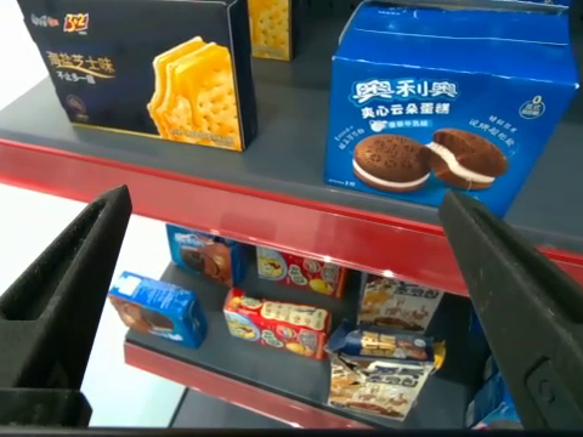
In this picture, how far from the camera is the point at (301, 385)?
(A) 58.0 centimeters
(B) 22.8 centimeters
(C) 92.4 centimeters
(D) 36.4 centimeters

A

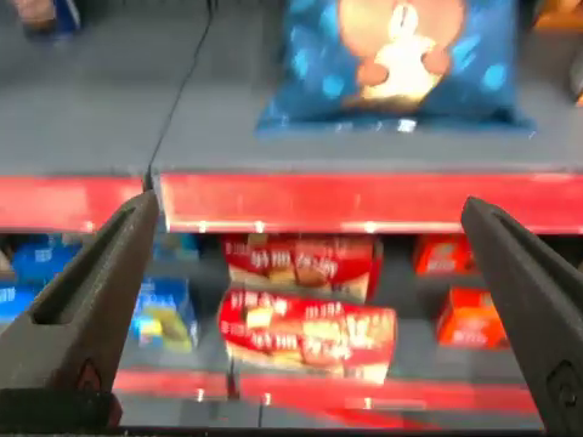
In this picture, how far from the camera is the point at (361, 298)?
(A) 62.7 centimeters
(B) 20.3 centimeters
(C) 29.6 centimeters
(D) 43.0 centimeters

A

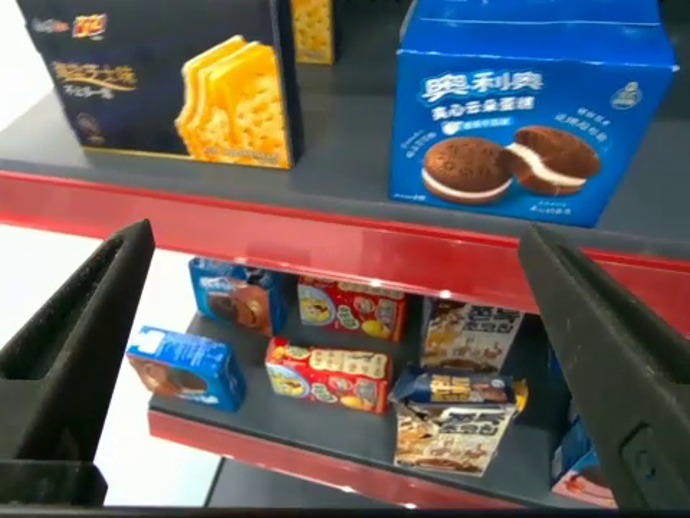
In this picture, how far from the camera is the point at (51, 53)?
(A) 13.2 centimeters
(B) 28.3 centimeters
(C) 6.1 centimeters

B

